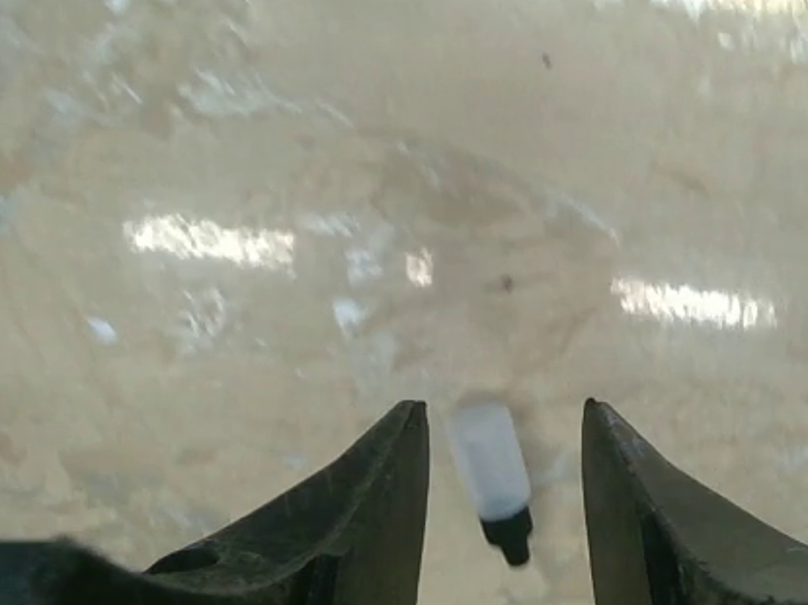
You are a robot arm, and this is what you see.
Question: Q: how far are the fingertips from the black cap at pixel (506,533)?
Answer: About 10.1 centimeters.

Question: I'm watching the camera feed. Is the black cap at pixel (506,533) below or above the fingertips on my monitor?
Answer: Below.

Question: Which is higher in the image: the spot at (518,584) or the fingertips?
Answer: The fingertips.

